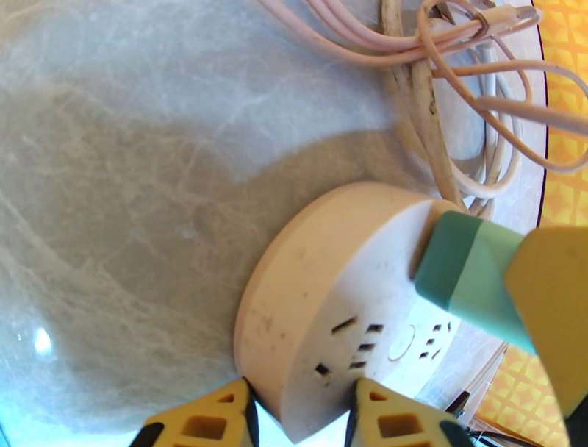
Operator: Pixel 497,415 is how far from the camera in m? Tell me briefly.
Robot: Looks like 0.472m.
Operator: In the actual world, pixel 300,280 is how far from pixel 231,390 in m? Answer in a sentence.
Robot: My estimate is 0.040m.
Operator: Which sits closer to the camera, pixel 417,54 or pixel 106,34, in this frame? Answer in a sentence.
Robot: The closer one is pixel 106,34.
